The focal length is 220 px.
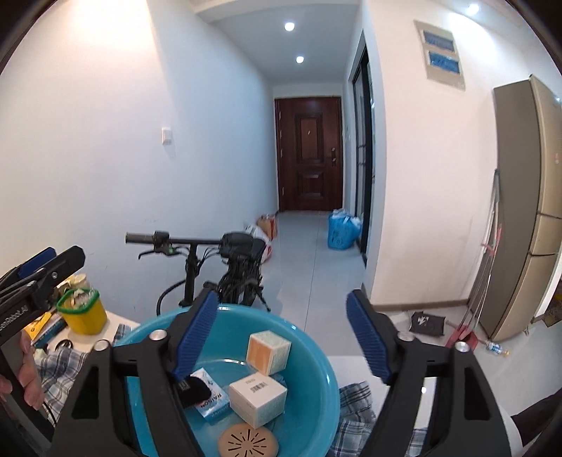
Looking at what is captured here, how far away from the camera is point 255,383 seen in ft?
0.808

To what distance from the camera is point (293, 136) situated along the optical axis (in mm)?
3578

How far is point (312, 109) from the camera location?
332.3 centimetres

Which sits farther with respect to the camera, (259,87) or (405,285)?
(259,87)

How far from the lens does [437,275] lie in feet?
4.092

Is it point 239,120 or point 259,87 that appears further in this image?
point 259,87

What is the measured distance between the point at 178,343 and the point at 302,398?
0.245m

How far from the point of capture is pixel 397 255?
1.271 meters

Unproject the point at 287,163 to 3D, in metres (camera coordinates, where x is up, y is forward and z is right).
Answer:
(1.292, 3.779, 0.139)

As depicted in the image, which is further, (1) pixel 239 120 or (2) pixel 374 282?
(1) pixel 239 120

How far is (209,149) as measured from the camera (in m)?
1.551

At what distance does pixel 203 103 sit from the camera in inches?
53.19

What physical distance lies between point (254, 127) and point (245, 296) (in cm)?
210.9

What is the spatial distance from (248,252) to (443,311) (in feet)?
5.132

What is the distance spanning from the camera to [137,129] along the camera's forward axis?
0.815m

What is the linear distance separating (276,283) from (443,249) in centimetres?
140.4

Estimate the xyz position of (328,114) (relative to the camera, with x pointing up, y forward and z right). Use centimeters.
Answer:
(210.4, 329.4, 85.2)
